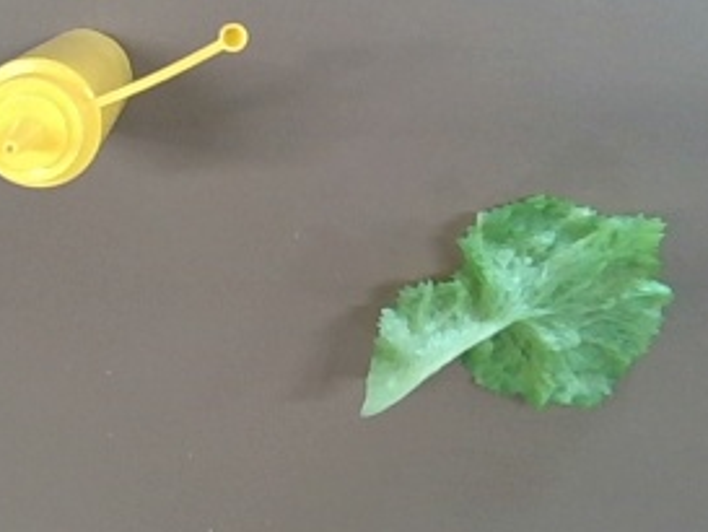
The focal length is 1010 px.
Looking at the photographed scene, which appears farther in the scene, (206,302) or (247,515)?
(247,515)

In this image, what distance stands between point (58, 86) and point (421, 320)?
9.34 inches

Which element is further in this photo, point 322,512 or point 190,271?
point 322,512

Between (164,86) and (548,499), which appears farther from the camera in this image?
(548,499)

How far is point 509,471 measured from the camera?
575 mm

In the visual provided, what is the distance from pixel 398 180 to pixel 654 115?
13.0 centimetres

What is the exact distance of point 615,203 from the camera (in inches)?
21.04

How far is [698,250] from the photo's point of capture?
549 millimetres

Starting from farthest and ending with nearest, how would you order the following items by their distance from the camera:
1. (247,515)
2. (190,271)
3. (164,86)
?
(247,515) → (190,271) → (164,86)

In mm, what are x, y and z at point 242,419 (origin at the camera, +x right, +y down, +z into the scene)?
(-61, 82, 543)

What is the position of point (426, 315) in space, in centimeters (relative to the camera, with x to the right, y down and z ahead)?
(3.4, 2.4, 51.1)

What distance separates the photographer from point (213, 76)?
1.589ft

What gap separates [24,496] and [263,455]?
0.439 ft

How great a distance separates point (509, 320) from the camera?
517mm

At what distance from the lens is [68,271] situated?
19.83 inches

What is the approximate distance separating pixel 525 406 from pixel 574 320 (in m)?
0.060

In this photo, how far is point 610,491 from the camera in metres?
0.587

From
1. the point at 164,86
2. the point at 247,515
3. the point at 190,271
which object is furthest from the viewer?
the point at 247,515

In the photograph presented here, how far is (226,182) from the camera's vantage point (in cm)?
50.2

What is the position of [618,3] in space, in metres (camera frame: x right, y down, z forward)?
(0.125, -0.127, 0.502)

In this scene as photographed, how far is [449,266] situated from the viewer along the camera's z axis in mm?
532

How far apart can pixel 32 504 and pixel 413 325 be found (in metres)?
0.232
